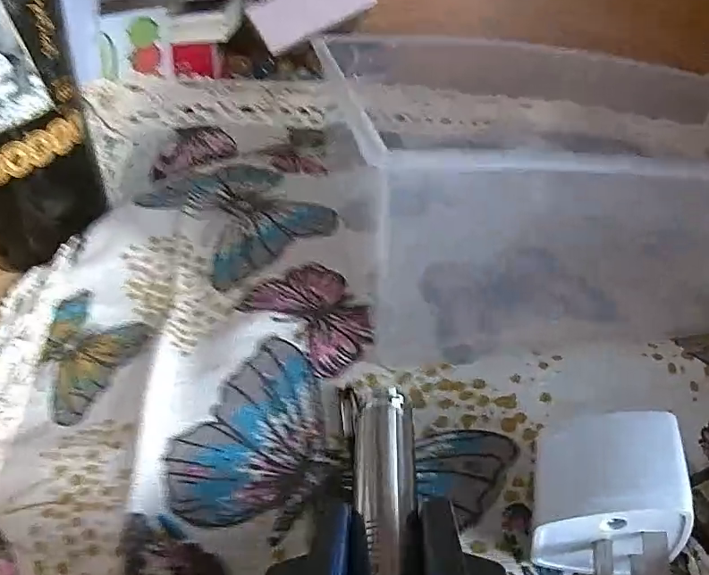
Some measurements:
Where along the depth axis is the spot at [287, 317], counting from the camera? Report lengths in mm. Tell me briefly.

The distance between the lens and the spot at [287, 317] is 186 millimetres.

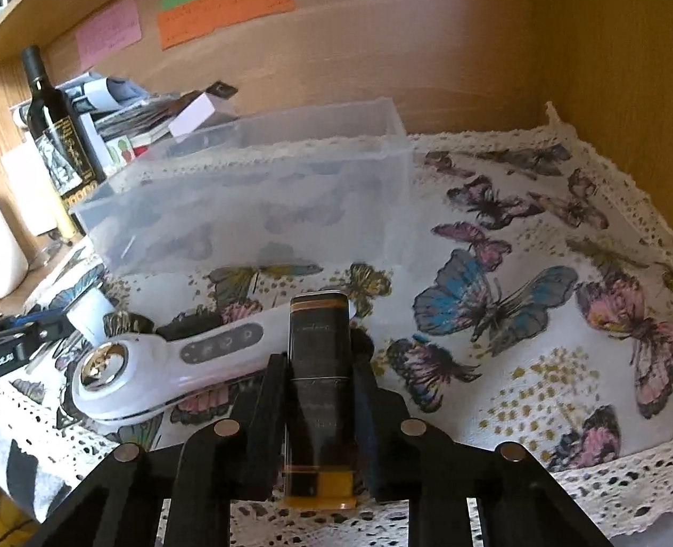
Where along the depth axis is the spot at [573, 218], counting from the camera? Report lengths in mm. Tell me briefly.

The distance between the lens and the spot at [573, 218] is 210 millimetres.

